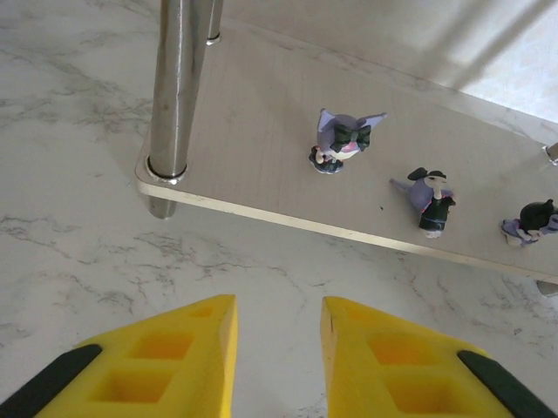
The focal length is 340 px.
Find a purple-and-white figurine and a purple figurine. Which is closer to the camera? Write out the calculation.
Purple-and-white figurine: at (537, 221), depth ~ 30.6 cm
Purple figurine: at (343, 135), depth ~ 24.6 cm
Depths: 24.6 < 30.6
Closer: purple figurine
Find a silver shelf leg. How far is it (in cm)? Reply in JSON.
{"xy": [187, 19], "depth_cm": 14.2}
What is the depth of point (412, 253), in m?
0.372
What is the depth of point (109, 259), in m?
0.264
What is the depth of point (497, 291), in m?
0.390
